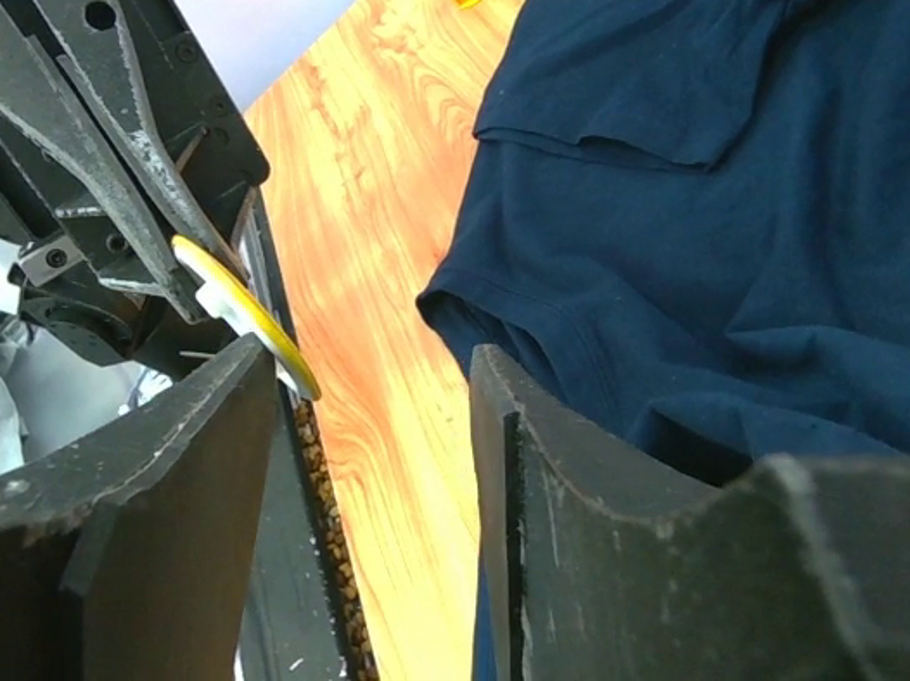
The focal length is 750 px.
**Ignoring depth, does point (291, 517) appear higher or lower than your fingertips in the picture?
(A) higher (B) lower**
(B) lower

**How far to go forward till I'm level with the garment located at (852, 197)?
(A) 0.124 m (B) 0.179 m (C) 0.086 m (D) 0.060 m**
(A) 0.124 m

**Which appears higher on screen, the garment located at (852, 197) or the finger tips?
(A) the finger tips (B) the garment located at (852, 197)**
(B) the garment located at (852, 197)

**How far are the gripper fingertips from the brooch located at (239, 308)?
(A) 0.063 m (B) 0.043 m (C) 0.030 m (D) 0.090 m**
(C) 0.030 m

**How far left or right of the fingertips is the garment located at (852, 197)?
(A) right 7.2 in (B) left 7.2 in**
(A) right 7.2 in

